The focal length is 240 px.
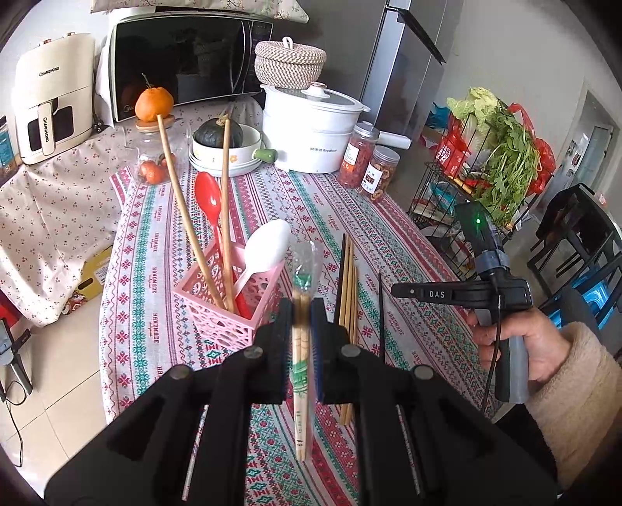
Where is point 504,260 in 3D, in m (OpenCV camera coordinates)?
(0.186, 0.014, 0.159)

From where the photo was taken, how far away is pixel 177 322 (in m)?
0.252

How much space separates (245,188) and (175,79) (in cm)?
34.2

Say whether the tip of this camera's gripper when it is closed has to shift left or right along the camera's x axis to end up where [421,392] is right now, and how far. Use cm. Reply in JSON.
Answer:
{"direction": "right", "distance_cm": 3.6}

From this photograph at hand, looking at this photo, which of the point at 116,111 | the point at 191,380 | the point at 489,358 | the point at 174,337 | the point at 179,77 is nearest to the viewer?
the point at 191,380

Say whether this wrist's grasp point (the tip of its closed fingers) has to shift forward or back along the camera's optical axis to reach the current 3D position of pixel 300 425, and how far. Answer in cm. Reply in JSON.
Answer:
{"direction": "back", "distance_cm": 2.7}

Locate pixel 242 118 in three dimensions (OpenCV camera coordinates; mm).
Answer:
(-189, -412, 685)

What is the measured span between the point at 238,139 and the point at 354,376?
477mm

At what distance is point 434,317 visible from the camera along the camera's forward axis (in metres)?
0.320

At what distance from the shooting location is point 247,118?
70.0 cm

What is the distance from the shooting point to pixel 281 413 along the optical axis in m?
0.204

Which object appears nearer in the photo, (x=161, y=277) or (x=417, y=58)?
(x=161, y=277)

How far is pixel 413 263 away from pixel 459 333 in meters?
0.154

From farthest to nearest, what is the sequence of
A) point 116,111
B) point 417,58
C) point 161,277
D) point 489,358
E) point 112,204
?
point 417,58
point 112,204
point 116,111
point 161,277
point 489,358

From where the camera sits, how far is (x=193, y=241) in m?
0.188

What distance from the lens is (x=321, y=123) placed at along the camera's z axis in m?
0.431

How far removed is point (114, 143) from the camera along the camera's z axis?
0.411m

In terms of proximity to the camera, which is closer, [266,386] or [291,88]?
[266,386]

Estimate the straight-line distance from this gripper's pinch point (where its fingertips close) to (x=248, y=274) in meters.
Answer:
0.106

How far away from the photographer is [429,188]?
2.036ft

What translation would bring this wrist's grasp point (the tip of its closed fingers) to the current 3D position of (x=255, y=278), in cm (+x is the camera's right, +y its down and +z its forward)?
(-4.7, 0.1, 11.6)

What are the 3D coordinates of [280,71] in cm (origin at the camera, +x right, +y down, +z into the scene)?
(-4.2, -37.6, 41.8)

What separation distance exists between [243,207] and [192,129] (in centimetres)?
37.0

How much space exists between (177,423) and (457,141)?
2.151 feet

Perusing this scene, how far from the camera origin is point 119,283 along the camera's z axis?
0.851 feet

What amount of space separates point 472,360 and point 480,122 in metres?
0.457

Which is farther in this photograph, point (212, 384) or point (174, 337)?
point (174, 337)
